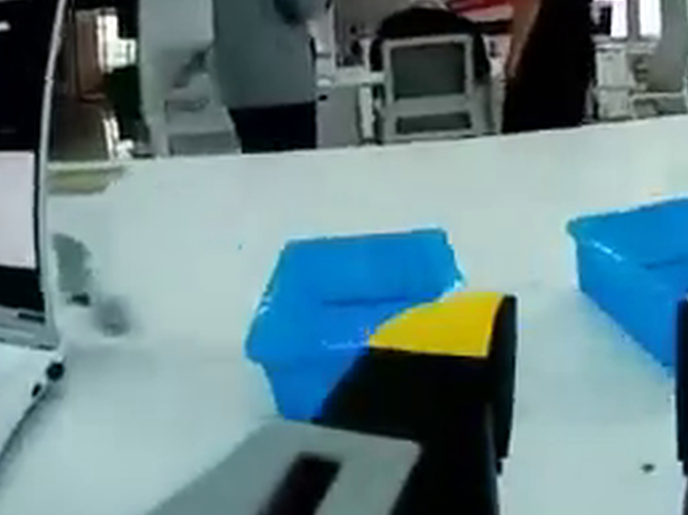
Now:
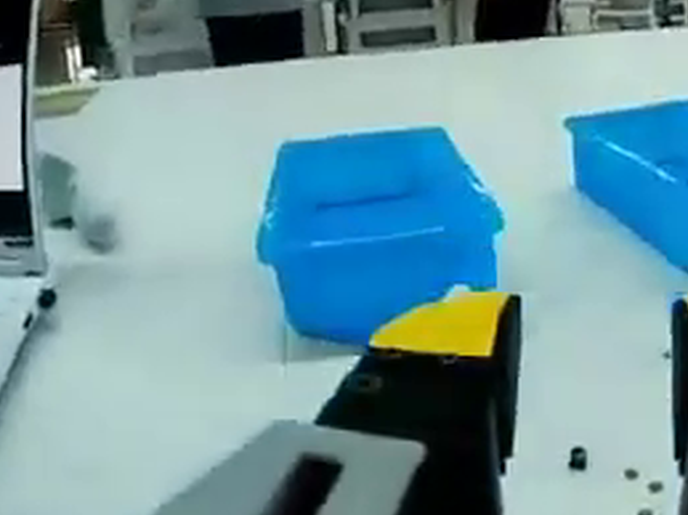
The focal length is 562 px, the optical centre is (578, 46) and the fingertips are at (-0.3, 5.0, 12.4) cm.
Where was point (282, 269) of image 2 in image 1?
[271, 369]
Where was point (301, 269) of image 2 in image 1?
[284, 369]
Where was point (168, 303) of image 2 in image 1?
[172, 387]
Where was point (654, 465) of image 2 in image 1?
out of view
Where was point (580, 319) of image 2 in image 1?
[577, 427]
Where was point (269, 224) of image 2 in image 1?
[261, 322]
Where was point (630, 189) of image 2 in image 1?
[631, 295]
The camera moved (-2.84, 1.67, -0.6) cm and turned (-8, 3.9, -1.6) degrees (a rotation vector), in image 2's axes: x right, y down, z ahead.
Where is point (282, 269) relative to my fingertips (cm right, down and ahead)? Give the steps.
Same point in image 1: (271, 369)
Lens distortion: too large to triangulate
Depth: about 21.7 cm
Right of the camera: about -13.5 cm
Down from the camera: about 10.2 cm
From the fingertips = (right, down, depth) - fingertips = (-13.5, 10.2, 21.7) - (-0.3, 5.0, 12.4) = (-13.2, 5.2, 9.3) cm
Between the fingers? no
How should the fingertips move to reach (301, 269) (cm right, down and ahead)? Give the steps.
Same point in image 1: (284, 369)
Lens distortion: too large to triangulate
Depth: about 22.0 cm
Right of the camera: about -12.7 cm
Down from the camera: about 10.2 cm
From the fingertips = (right, down, depth) - fingertips = (-12.7, 10.2, 22.0) - (-0.3, 5.0, 12.4) = (-12.4, 5.2, 9.6) cm
Between the fingers? no
